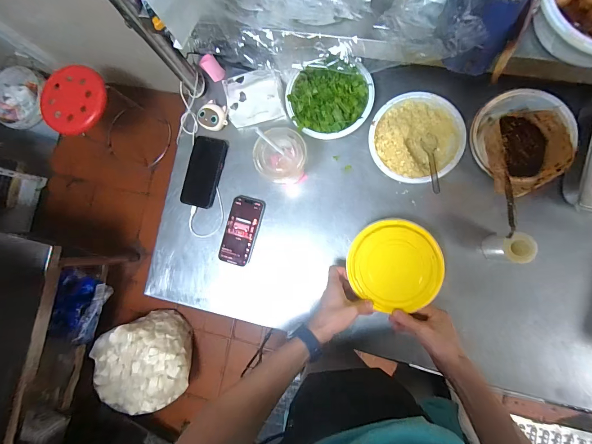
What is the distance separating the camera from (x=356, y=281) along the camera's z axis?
0.564 meters

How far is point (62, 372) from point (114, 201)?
829 millimetres

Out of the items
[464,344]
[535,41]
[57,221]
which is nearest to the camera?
[535,41]

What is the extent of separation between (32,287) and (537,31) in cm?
135.8

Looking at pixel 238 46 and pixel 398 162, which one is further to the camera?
pixel 398 162

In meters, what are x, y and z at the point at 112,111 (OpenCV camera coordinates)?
(-0.925, -0.556, 1.532)

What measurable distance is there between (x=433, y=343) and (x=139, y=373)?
1205mm

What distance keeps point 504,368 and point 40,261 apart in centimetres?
129.9

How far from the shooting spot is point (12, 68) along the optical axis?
61.83 inches

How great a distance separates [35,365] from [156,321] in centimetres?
41.5

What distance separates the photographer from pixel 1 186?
1637 millimetres

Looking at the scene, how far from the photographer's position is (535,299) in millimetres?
586

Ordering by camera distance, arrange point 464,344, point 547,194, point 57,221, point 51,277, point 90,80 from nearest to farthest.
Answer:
1. point 547,194
2. point 464,344
3. point 51,277
4. point 90,80
5. point 57,221

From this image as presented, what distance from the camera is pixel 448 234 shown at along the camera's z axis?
2.050 feet

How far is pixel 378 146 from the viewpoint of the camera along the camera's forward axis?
59.5 cm

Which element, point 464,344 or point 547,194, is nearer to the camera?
point 547,194

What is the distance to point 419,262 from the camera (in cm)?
54.7

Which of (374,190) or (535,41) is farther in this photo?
(374,190)

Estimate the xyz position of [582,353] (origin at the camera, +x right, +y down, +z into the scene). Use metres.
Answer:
(0.538, 0.248, 0.572)

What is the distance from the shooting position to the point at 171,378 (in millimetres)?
1255

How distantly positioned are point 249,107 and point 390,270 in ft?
1.430

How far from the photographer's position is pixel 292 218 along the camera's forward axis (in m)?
0.659

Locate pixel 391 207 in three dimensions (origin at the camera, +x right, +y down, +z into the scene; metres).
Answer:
(0.197, -0.029, 0.630)
